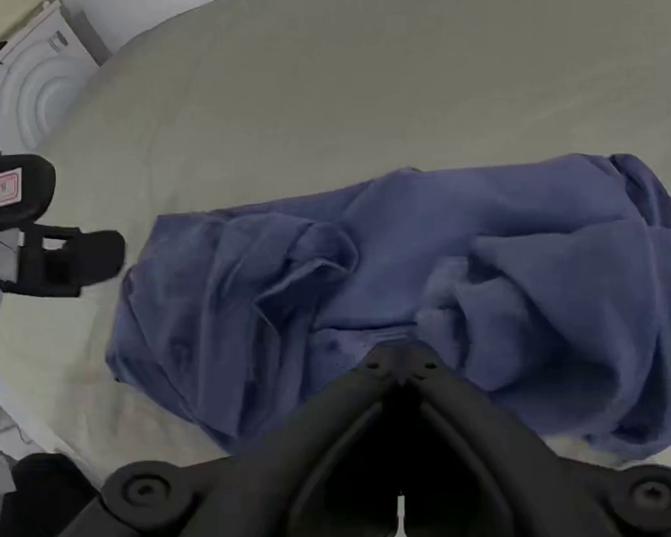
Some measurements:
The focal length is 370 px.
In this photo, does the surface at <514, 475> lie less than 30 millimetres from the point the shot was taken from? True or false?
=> False
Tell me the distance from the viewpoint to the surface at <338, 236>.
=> About 20.1 centimetres
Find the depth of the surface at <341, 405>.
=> About 8.2 centimetres
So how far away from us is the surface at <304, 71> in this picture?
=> About 39.1 centimetres
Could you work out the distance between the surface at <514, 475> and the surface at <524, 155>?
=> About 22.3 centimetres
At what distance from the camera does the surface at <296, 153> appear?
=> About 32.0 centimetres
